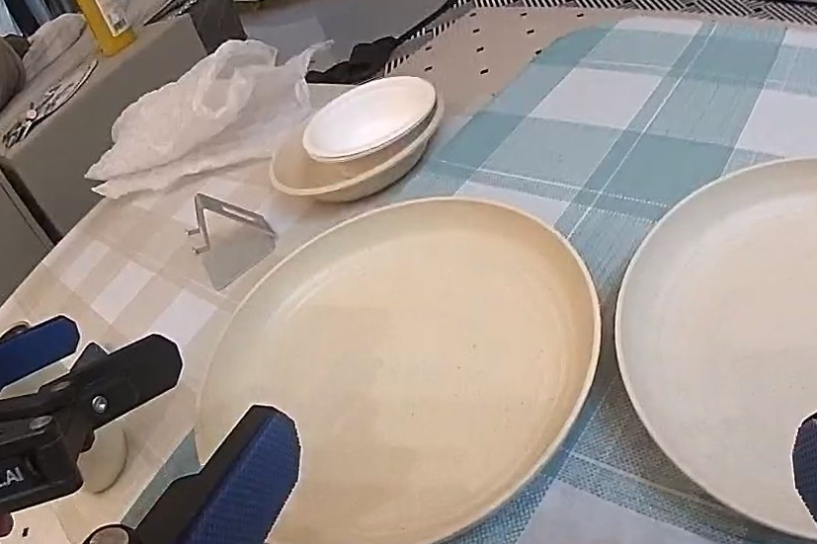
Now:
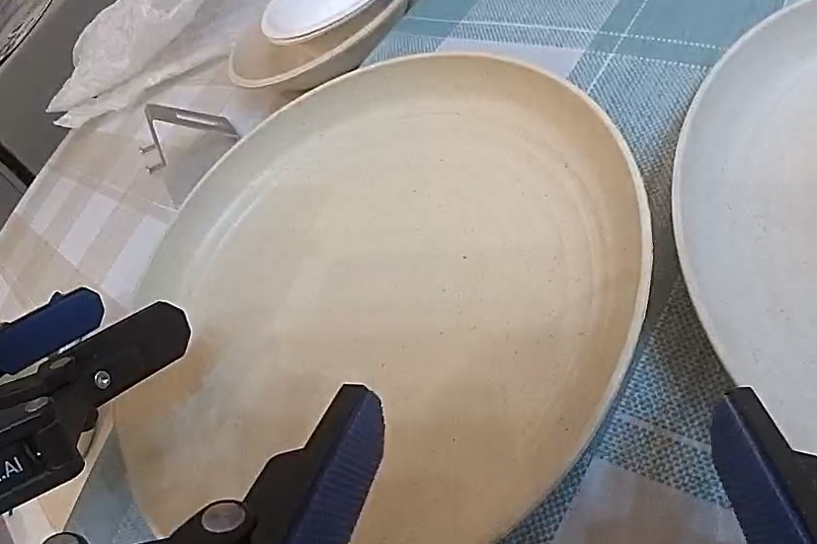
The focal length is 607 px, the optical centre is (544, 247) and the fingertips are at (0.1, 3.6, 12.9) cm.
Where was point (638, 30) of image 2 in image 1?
[611, 189]
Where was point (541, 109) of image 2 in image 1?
[532, 246]
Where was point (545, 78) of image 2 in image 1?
[537, 224]
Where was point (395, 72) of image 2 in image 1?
[420, 210]
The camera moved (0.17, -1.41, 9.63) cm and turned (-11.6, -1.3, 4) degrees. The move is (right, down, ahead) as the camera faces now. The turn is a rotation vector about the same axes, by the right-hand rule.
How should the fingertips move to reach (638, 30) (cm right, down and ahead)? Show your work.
Match in image 1: (611, 189)
Lens distortion: too large to triangulate
Estimated depth ≈ 27.2 cm
Right of the camera ≈ 4.5 cm
Down from the camera ≈ -10.3 cm
Offset = (right, down, depth) - fingertips = (4.5, -10.3, 27.2) - (0.1, 3.6, 12.9) = (4.4, -13.9, 14.3) cm
Would closing now pinch that exact spot? no
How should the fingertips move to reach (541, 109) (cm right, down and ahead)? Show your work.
Match in image 1: (532, 246)
Lens distortion: too large to triangulate
Estimated depth ≈ 22.3 cm
Right of the camera = (x - centre x) · depth / focal length = (541 - 544) · 22.3 / 607 = -0.1 cm
Down from the camera = (y - centre y) · depth / focal length = (109 - 247) · 22.3 / 607 = -5.1 cm
Offset = (right, down, depth) - fingertips = (-0.1, -5.1, 22.3) - (0.1, 3.6, 12.9) = (-0.2, -8.7, 9.4) cm
Would closing now pinch that exact spot? no
